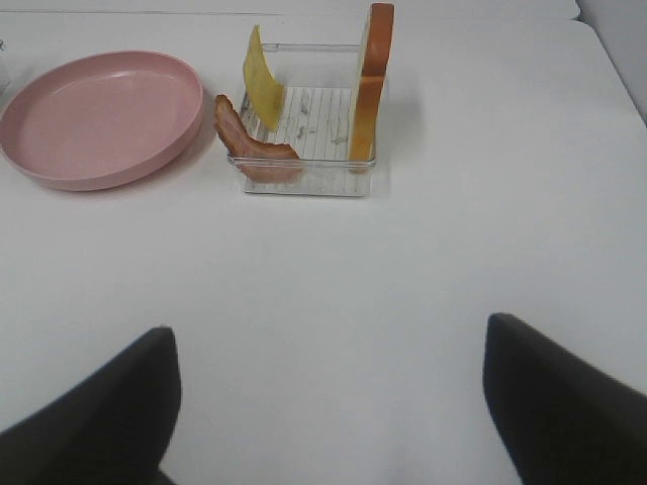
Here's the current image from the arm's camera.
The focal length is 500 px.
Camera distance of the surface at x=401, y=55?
About 62.2 cm.
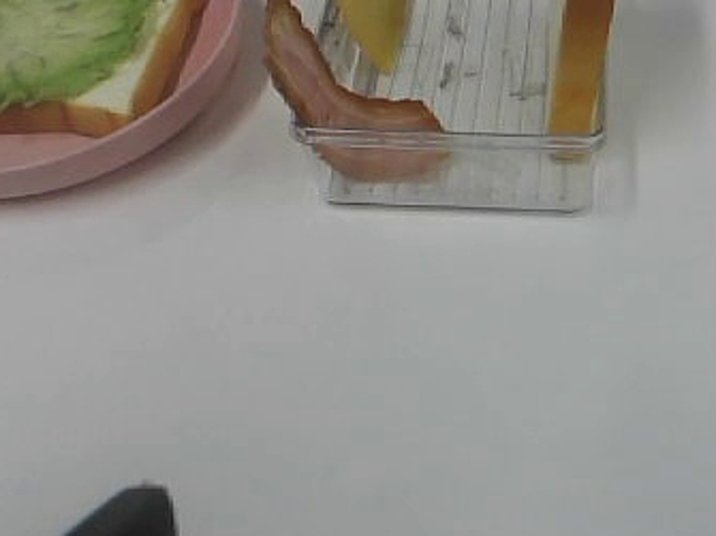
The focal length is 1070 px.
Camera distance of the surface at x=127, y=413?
About 42.9 cm.
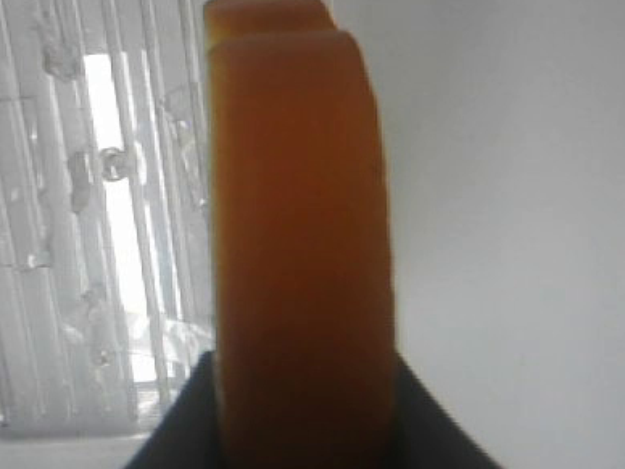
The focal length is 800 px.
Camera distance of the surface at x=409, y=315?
About 25.7 cm.
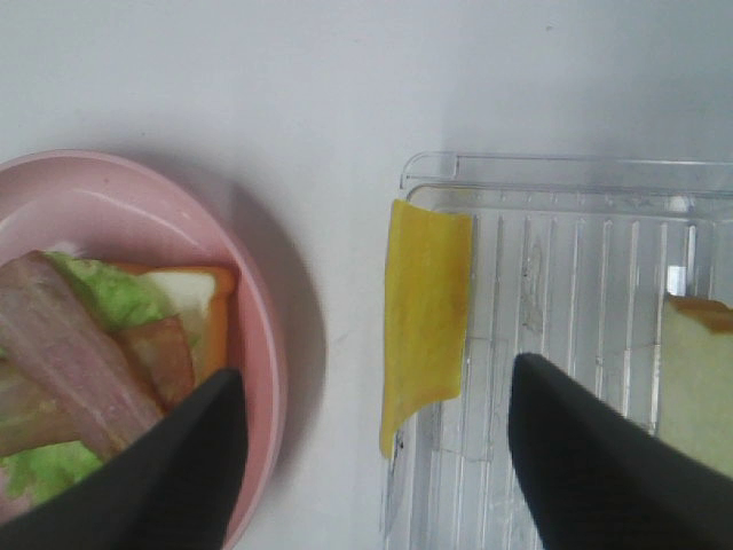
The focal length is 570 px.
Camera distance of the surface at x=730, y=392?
About 18.3 cm.
